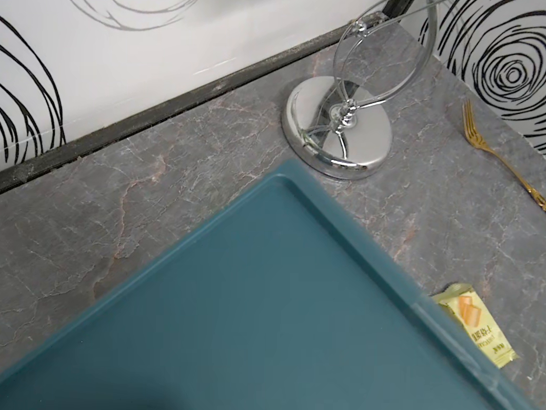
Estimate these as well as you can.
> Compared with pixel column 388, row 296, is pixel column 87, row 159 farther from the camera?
Yes.
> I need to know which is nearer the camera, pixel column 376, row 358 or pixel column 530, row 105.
Pixel column 376, row 358.
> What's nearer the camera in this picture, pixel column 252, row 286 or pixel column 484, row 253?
Pixel column 252, row 286.
